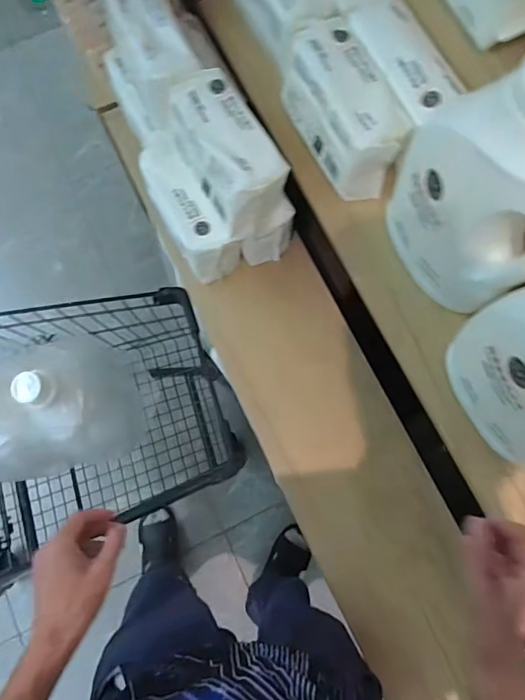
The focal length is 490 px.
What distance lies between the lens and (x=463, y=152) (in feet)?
1.443

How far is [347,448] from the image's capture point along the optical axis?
0.693m

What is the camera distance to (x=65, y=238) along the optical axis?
1.555 m

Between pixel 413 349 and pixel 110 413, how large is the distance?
0.555m

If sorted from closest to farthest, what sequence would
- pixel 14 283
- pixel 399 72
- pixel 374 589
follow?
pixel 399 72
pixel 374 589
pixel 14 283

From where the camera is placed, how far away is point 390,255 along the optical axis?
631mm

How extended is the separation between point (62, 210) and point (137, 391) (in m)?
0.898

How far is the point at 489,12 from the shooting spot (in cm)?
48.7

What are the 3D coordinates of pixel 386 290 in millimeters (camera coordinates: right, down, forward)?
(160, -77, 625)

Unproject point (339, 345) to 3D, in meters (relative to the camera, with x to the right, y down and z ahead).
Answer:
(0.116, -0.007, 0.734)

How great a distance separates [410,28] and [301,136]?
179 mm

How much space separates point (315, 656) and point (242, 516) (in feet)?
2.825

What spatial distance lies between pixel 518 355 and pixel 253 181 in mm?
343

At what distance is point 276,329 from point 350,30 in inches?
15.69

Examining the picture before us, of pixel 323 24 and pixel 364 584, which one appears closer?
pixel 323 24

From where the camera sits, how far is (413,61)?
581mm

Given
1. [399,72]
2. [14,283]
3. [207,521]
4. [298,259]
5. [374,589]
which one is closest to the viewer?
[399,72]

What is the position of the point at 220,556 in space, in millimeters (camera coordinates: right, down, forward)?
(-113, 560, 1319)

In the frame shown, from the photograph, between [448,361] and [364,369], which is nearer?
[448,361]

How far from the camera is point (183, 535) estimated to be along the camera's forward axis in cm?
132.3

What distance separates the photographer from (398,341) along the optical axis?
2.015 ft

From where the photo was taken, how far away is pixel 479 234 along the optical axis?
1.564 feet

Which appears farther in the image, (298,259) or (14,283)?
(14,283)
